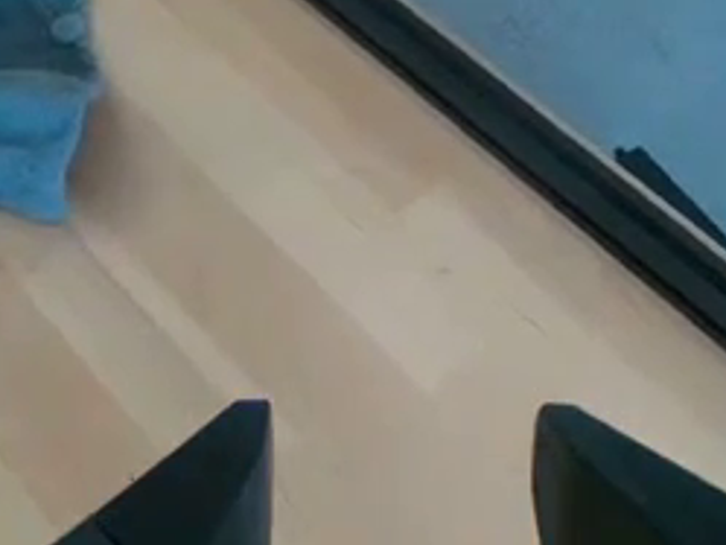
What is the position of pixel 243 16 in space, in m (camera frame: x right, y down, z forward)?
(-0.059, -0.125, 0.465)

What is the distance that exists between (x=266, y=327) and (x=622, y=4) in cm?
140.2

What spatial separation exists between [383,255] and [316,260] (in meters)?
0.029

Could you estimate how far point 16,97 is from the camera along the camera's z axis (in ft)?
1.243

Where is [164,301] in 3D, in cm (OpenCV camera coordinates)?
(-8.3, 1.2, 39.4)

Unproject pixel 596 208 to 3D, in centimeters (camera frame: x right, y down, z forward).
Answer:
(9.8, -2.7, 40.7)

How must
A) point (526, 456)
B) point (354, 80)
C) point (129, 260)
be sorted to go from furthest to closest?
1. point (354, 80)
2. point (129, 260)
3. point (526, 456)

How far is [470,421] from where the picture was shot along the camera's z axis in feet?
1.218

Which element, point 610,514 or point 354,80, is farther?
point 354,80

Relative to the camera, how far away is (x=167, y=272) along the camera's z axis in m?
0.400

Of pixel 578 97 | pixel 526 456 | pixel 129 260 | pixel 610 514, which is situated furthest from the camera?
pixel 578 97

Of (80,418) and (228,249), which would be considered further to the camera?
(228,249)

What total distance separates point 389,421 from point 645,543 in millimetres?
295

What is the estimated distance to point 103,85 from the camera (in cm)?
44.5

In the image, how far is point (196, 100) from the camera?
0.442 meters

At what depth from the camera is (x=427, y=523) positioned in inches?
13.87

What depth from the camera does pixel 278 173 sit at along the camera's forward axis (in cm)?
42.3

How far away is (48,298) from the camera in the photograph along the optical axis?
15.50 inches

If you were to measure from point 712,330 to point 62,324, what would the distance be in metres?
0.265

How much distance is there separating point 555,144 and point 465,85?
0.050 metres

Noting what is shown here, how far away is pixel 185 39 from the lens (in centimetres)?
45.8

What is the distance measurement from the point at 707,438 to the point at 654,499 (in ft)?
1.018
